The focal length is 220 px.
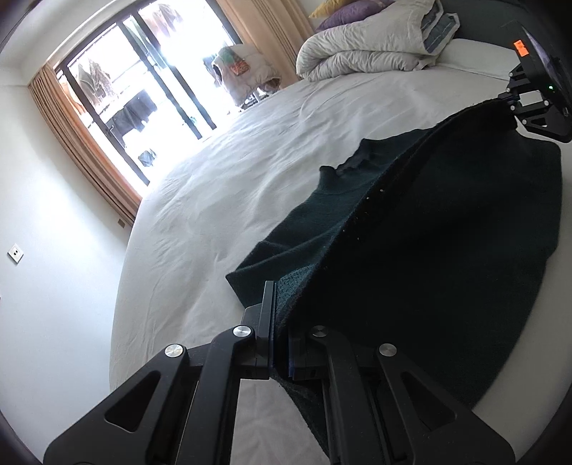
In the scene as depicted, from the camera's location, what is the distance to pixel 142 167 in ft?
6.644

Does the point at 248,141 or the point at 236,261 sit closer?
the point at 236,261

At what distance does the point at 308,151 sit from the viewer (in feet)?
1.454

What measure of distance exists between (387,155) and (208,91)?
2.321 m

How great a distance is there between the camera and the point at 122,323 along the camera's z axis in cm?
31.6

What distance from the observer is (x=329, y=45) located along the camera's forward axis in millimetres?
862

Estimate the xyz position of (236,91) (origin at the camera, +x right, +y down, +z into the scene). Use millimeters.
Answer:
(-398, -1244, 1671)

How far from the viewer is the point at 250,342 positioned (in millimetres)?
73

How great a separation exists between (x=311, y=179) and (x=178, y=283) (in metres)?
0.284

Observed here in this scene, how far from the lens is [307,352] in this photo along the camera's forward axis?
0.071 m

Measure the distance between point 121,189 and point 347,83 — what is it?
6.657 ft

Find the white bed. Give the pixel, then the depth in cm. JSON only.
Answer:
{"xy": [233, 200], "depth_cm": 43.7}

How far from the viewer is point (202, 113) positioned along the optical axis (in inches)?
77.99

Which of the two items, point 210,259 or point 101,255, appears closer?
point 210,259

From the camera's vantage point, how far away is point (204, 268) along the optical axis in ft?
1.081

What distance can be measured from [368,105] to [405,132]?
0.731ft

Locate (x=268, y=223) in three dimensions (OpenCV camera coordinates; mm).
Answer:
(-20, -10, 336)

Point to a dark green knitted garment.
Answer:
(446, 250)

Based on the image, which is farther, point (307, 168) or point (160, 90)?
point (160, 90)
